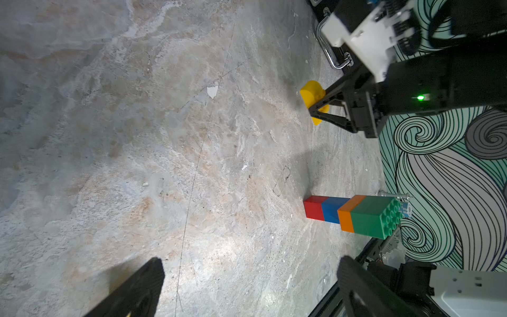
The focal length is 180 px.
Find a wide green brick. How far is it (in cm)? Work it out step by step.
Position in the image: (375, 219)
Endpoints: (350, 215), (400, 219)
Apparent size = sqrt((400 - 350)^2 + (219 - 215)^2) = 50 px
Physical size ≈ 6.8 cm
Distance from the camera = focal length * physical size / apparent size = 180 * 6.8 / 50 = 24.5 cm
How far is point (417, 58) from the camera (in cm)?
19.0
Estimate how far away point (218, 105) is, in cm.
25.7
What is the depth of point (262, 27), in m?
0.319
